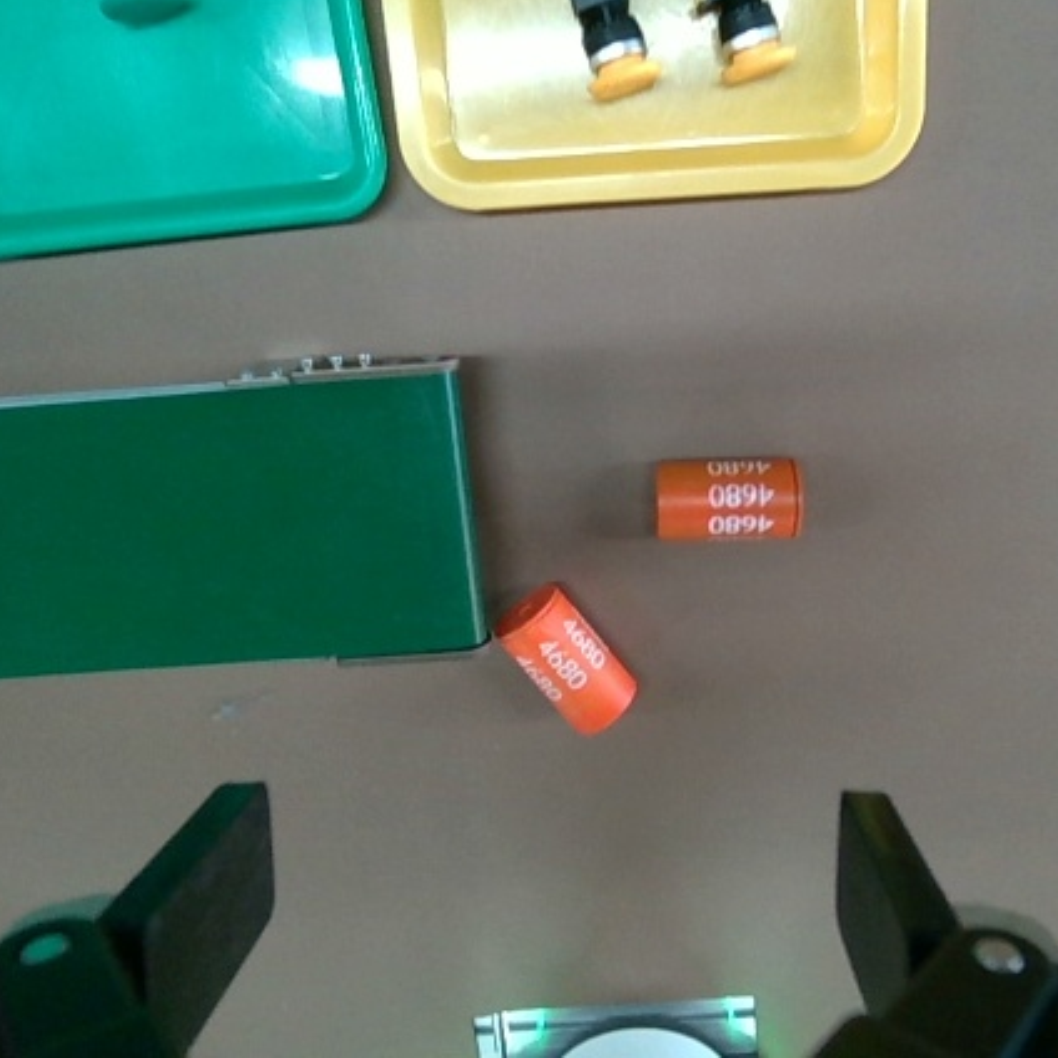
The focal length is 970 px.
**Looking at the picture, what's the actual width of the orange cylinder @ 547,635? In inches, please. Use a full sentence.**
The real width of the orange cylinder @ 547,635 is roughly 1.7 inches.

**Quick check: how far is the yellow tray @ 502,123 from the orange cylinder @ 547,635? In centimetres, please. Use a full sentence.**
The actual distance between the yellow tray @ 502,123 and the orange cylinder @ 547,635 is close to 28.1 centimetres.

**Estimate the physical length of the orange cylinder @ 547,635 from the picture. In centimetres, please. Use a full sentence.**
At its longest, the orange cylinder @ 547,635 measures roughly 8.9 centimetres.

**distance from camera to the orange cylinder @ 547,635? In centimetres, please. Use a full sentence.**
In camera coordinates, the orange cylinder @ 547,635 has a depth of 54.9 centimetres.

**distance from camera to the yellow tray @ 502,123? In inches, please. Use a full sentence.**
The yellow tray @ 502,123 appears at a camera distance of 20.0 inches.

